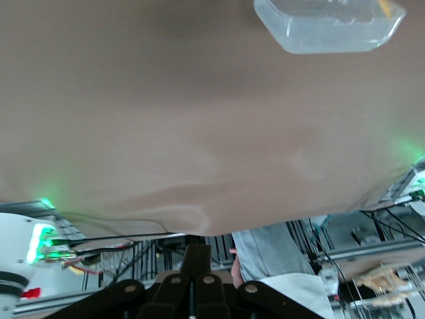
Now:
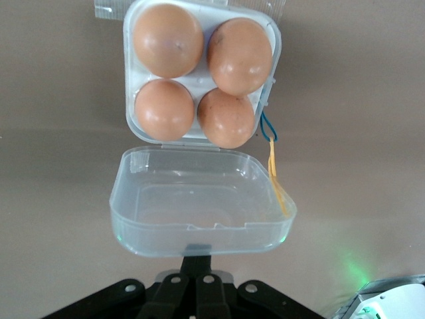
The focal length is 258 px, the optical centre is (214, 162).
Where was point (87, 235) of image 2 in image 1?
[202, 102]
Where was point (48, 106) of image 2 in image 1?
out of view
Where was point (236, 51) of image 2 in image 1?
out of view
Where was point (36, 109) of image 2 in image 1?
out of view
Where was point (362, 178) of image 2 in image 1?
out of view
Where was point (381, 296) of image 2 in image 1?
out of view
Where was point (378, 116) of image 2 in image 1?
out of view
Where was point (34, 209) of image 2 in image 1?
[168, 75]
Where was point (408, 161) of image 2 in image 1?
out of view
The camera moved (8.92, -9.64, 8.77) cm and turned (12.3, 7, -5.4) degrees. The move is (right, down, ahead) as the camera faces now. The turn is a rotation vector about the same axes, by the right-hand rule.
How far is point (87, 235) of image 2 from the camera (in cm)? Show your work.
Same point in image 1: (202, 102)
Lens distortion: small
With the camera's turn undone = (202, 102) rotated by (-12.3, -7, 5.4) degrees = (174, 156)
Disparity in x = 174 − 87 = 87 px
Pixels from centre = 174 − 214 = -40 px
Depth = (focal length × move right − pixels from centre × move ahead) ÷ disparity = (258 × 8.92 − (-40) × 8.77) ÷ 87 = (2301.36 − (-350.8)) ÷ 87 = 2652.16 ÷ 87 = 30.5 cm
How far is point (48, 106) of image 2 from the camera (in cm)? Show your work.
Same point in image 1: out of view, so can't triangulate
Estimated depth ≈ 20.3 cm
